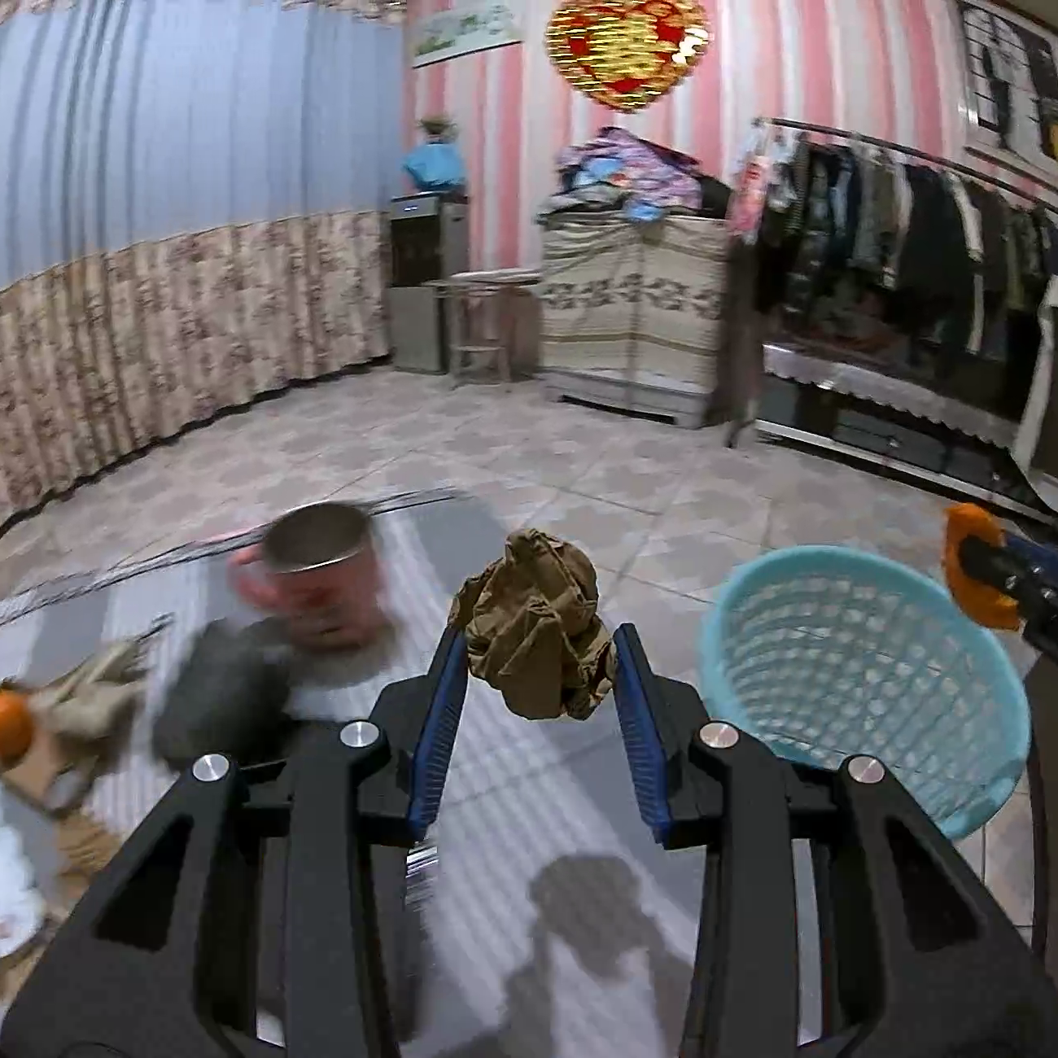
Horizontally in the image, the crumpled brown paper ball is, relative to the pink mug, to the right.
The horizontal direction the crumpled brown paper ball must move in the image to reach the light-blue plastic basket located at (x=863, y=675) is right.
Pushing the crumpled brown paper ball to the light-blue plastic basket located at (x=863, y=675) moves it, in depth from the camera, farther
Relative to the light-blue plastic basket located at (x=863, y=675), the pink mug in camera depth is closer.
